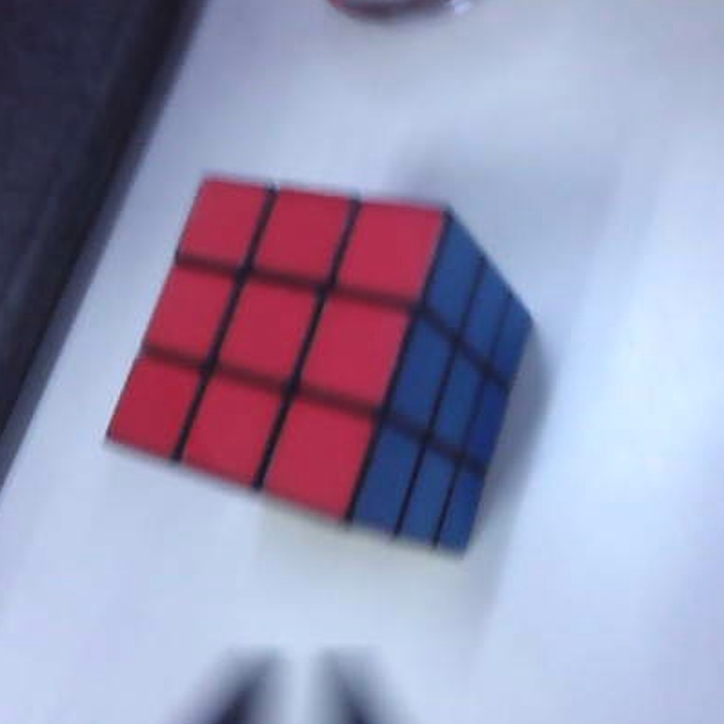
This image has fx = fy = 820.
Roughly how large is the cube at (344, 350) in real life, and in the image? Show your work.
Physical span ≈ 7.7 cm
Edges: (160, 296), (507, 398)
Apparent span = √((507 − 160)² + (398 − 296)²) = 362 px
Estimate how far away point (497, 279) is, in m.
0.167
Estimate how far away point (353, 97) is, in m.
0.235
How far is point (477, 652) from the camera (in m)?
0.173
